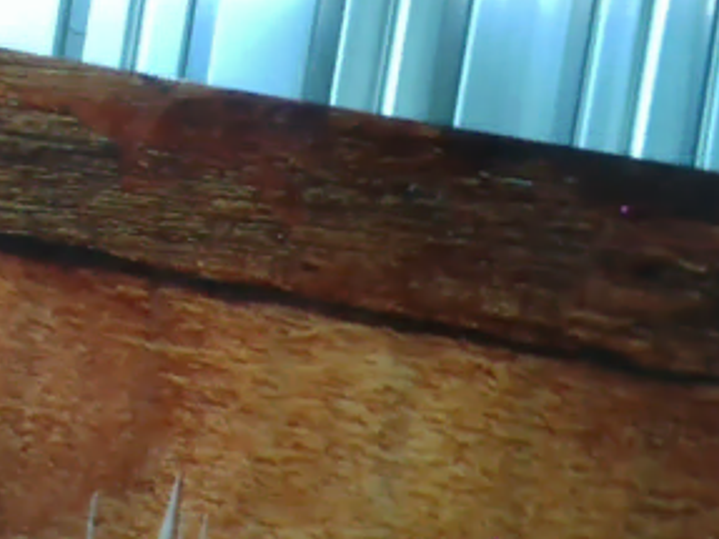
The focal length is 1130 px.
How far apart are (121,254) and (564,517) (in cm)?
16.3

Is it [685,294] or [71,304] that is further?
[685,294]

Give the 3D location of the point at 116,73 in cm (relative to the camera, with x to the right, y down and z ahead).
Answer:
(-7.6, -6.2, 35.2)

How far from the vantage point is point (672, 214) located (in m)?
0.38

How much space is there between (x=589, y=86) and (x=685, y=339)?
0.09 metres

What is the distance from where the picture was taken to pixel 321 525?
0.36 m

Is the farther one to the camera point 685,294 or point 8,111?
point 685,294

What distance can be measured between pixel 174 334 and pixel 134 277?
2.2 centimetres

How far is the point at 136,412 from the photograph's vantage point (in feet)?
1.15

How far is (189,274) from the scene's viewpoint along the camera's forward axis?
1.160 ft

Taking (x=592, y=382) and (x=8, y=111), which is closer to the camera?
(x=8, y=111)

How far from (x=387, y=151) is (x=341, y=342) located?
0.06 meters

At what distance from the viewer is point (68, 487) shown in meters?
0.35

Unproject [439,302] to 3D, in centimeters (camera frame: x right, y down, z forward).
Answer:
(2.5, 1.0, 36.4)

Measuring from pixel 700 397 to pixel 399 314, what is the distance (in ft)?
0.32

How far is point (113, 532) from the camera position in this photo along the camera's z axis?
34.8cm

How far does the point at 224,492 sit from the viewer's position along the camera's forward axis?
13.89 inches

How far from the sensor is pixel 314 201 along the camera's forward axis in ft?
1.18

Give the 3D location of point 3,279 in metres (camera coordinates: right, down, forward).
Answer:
(-0.112, 0.003, 0.346)

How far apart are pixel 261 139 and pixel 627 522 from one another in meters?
0.17

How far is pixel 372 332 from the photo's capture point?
36.1 cm
